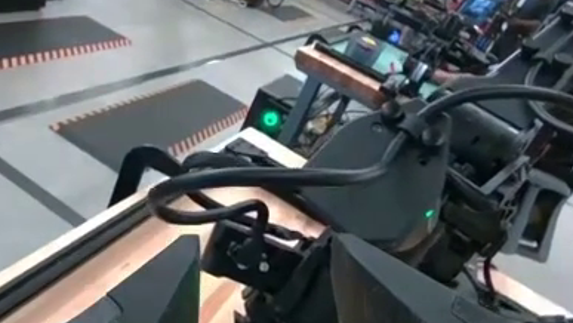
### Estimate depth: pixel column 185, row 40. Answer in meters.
It's roughly 4.089 meters from the lens.

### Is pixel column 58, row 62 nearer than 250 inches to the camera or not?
Yes.

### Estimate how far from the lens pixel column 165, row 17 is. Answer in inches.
About 174.1 inches.

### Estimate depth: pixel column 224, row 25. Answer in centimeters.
That's 501.5 centimeters.

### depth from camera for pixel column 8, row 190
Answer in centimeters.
Estimated at 171.2 centimeters.

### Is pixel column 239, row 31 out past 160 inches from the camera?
Yes.

